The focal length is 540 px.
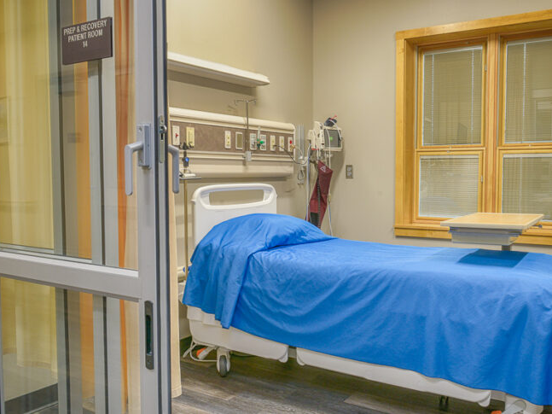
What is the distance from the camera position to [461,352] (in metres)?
2.14

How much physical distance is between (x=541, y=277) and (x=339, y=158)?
248cm

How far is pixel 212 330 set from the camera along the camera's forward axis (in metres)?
2.93

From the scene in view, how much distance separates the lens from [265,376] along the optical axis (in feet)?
9.79

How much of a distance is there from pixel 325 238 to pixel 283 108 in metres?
1.27

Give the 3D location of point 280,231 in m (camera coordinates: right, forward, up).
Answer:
(0.02, 2.97, -0.14)

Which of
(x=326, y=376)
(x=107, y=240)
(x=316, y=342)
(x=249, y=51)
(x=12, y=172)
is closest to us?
(x=107, y=240)

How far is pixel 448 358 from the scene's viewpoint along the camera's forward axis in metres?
2.17

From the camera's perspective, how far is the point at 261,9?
390 cm

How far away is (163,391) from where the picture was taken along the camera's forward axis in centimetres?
126

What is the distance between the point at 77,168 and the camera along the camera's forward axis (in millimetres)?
1453

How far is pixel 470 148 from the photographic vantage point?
13.2 ft

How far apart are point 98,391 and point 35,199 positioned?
0.58 m

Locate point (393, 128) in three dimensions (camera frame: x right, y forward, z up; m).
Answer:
(0.90, 4.12, 0.60)

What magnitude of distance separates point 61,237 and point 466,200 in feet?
10.7

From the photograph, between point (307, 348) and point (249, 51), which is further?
point (249, 51)

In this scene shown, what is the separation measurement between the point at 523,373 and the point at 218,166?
207 centimetres

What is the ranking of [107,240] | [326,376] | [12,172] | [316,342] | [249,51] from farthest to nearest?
[249,51], [326,376], [316,342], [12,172], [107,240]

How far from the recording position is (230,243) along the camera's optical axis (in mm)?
2833

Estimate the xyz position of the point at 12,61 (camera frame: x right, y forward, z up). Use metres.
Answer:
(-0.79, 1.63, 0.44)

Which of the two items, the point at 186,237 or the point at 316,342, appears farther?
the point at 186,237

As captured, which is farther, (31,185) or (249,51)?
(249,51)

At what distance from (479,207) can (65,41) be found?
3284 millimetres
